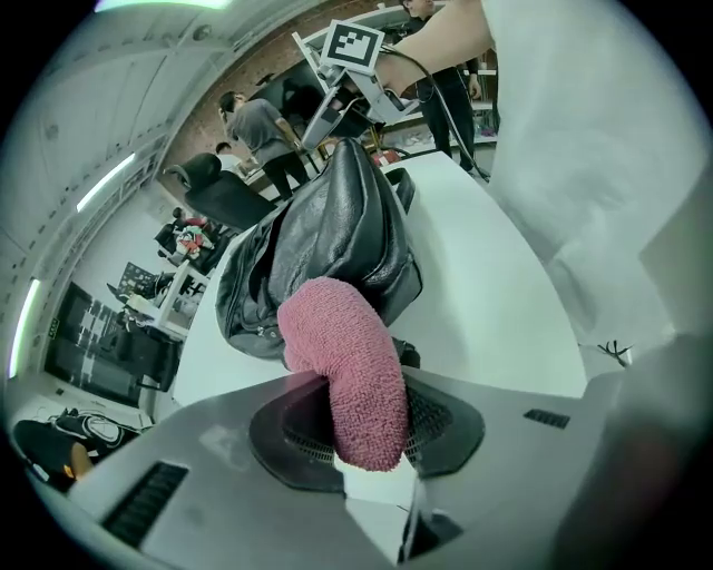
the cloth at column 347, row 367 depth estimate (centimetres):
8.0
the spot at pixel column 337, row 397 depth value (centimetres):
7.7
distance the spot at pixel column 337, row 397 to the cloth at column 347, row 367 (centimetres):
1.7
camera proximity the spot at pixel column 475, row 222 vs the spot at pixel column 339, row 406:
spot at pixel column 339, row 406
depth reading for the spot at pixel column 433, row 384 (centimetres):
7.3
